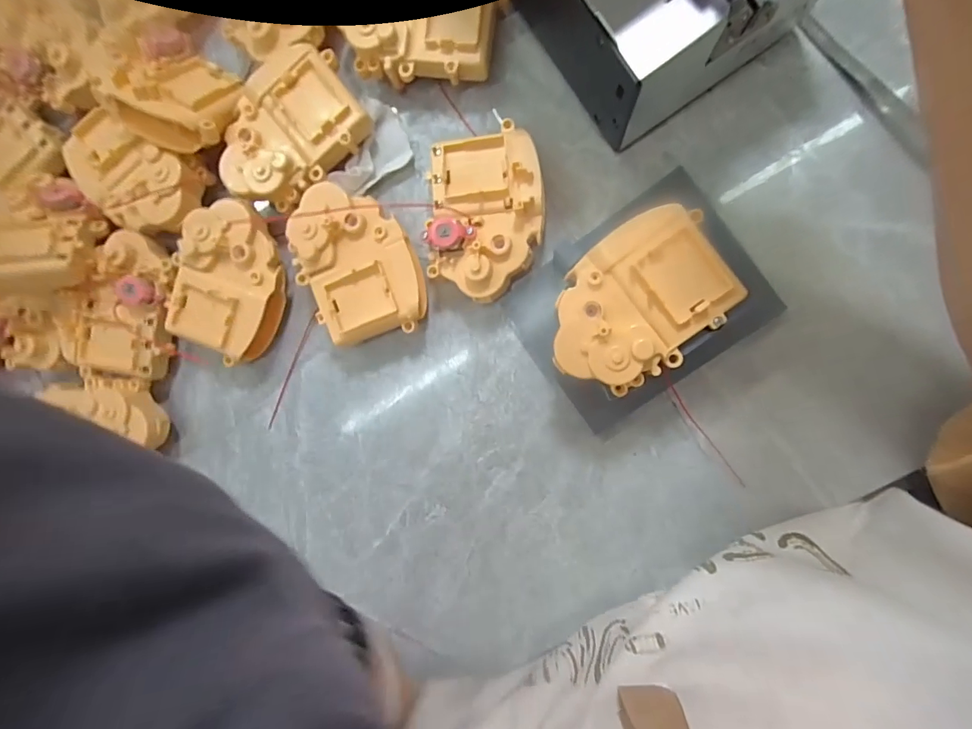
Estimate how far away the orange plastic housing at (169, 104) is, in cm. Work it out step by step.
Endpoints: (95, 92), (242, 92)
Real size: about 9.5 cm
Apparent size = 242 - 95 = 147 px
Focal length: about 450 px
Distance = focal length * real size / apparent size = 450 * 9.5 / 147 = 29.1 cm
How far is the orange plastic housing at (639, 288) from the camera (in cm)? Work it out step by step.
Endpoints: (555, 365), (728, 265)
Real size: about 10.5 cm
Apparent size = sqrt((728 - 555)^2 + (365 - 265)^2) = 200 px
Distance = focal length * real size / apparent size = 450 * 10.5 / 200 = 23.6 cm
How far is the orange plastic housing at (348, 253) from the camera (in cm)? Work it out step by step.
Endpoints: (313, 184), (387, 332)
Real size: about 10.8 cm
Apparent size = sqrt((387 - 313)^2 + (332 - 184)^2) = 165 px
Distance = focal length * real size / apparent size = 450 * 10.8 / 165 = 29.5 cm
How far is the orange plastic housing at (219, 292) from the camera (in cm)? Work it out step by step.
Endpoints: (227, 198), (228, 364)
Real size: about 11.3 cm
Apparent size = sqrt((228 - 227)^2 + (364 - 198)^2) = 166 px
Distance = focal length * real size / apparent size = 450 * 11.3 / 166 = 30.6 cm
